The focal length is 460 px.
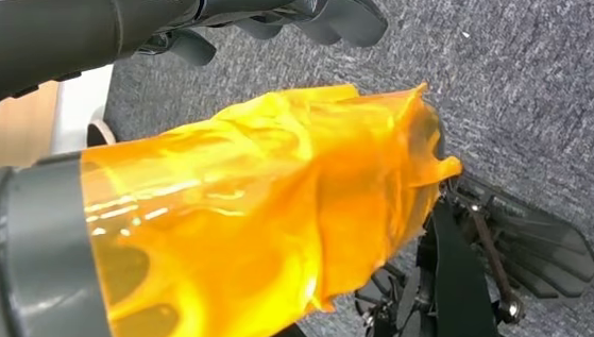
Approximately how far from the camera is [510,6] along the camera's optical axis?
370mm

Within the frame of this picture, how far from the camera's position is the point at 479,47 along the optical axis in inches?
15.29

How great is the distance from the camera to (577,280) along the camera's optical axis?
1.190ft

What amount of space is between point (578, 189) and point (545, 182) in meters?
0.02

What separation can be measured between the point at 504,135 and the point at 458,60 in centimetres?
7.4

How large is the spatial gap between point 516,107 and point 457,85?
0.168 ft

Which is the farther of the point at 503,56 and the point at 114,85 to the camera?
the point at 114,85

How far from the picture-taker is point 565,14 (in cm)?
34.9

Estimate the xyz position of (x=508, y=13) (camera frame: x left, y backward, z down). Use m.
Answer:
(-0.168, -0.371, -0.124)

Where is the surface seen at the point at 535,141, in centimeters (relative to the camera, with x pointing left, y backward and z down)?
(-18.8, -37.6, -2.1)

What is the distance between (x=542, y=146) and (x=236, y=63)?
1.094 feet

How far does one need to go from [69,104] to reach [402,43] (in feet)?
1.66

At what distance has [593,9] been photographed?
0.34 m

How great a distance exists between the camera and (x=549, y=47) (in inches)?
14.12

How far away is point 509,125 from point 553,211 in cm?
7.4

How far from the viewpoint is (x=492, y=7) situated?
378 millimetres

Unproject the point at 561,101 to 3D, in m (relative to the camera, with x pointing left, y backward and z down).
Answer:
(-0.201, -0.360, -0.051)

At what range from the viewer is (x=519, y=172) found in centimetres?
38.6

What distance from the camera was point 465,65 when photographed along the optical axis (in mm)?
398

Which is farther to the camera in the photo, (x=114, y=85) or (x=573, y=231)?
(x=114, y=85)
